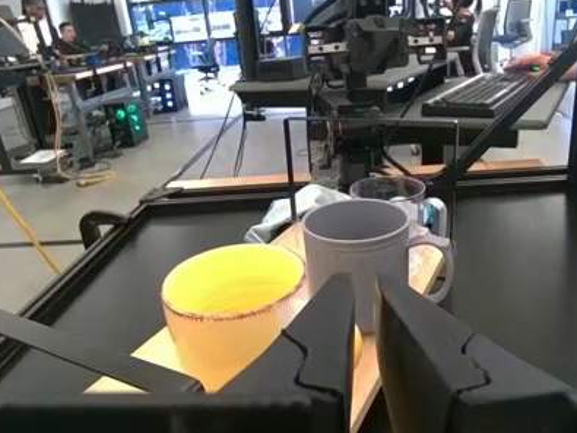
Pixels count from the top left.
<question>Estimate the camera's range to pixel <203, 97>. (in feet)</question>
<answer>17.7 feet</answer>
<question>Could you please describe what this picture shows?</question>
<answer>A dark gripper reaches towards some cups on a wooden board on a black surface, with an office or lab workspace behind them.</answer>
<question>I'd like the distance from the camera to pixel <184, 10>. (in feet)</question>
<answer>16.4 feet</answer>
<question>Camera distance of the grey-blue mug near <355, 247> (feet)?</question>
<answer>1.1 feet</answer>
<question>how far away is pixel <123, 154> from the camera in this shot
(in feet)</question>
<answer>15.0 feet</answer>
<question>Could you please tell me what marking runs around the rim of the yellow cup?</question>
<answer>An uneven reddish-brown edge</answer>
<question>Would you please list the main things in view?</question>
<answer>I can see a yellow cup, a grey mug, a clear glass mug, a pale cloth, a wooden board, a dark gripper, a keyboard, desks and chairs.</answer>
